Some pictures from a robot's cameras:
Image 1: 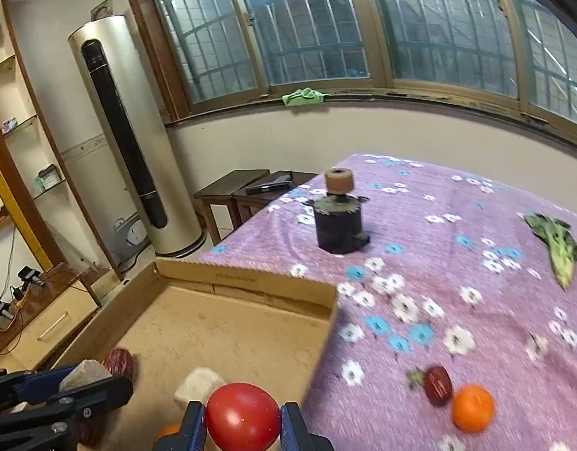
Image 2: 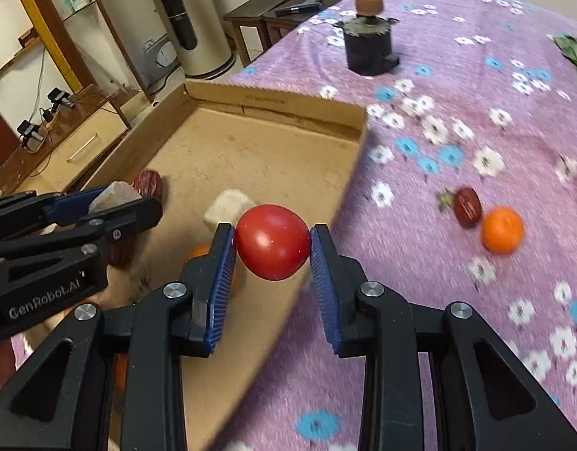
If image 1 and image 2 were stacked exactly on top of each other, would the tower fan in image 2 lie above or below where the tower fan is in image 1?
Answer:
above
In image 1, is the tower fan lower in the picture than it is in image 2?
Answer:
yes
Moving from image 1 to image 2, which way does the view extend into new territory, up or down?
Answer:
down
